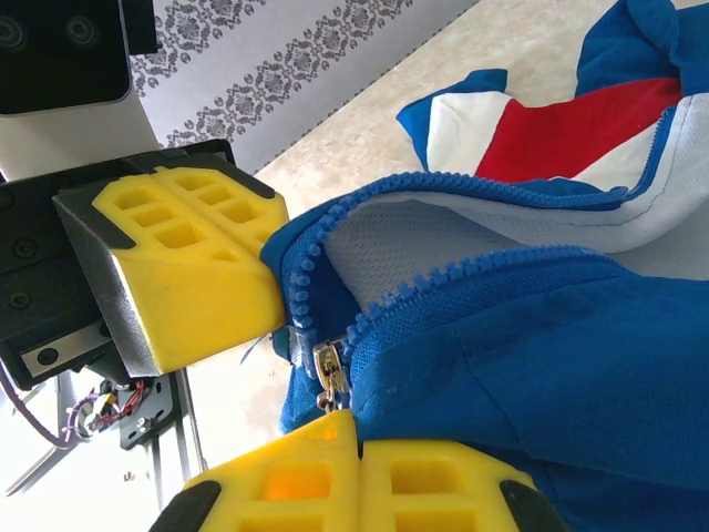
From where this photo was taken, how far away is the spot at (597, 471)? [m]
approx. 0.079 m

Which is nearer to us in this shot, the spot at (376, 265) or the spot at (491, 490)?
the spot at (491, 490)

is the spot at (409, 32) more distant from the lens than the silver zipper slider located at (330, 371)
yes

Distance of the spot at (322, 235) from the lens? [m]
approx. 0.098 m

